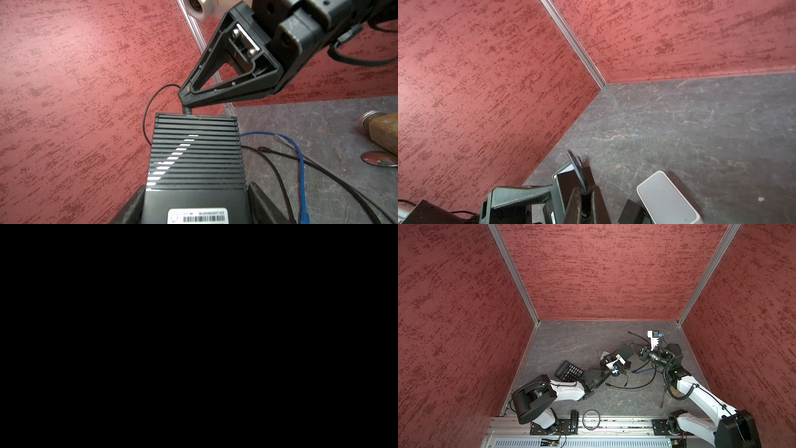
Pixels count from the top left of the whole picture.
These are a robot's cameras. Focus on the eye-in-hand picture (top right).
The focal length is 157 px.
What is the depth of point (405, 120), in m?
0.551
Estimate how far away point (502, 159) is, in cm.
71.4
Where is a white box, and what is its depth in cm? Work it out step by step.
Position in the image: (668, 204)
Edge pixels: (651, 219), (683, 195)
Span in pixels = √((683 − 651)² + (219 − 195)²) = 40 px
Real span ≈ 7.0 cm
Distance = focal length × real span ÷ span in pixels = 157 × 7.0 ÷ 40 = 27.5 cm
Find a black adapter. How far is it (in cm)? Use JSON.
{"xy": [631, 217], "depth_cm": 31.0}
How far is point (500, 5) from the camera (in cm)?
66.9
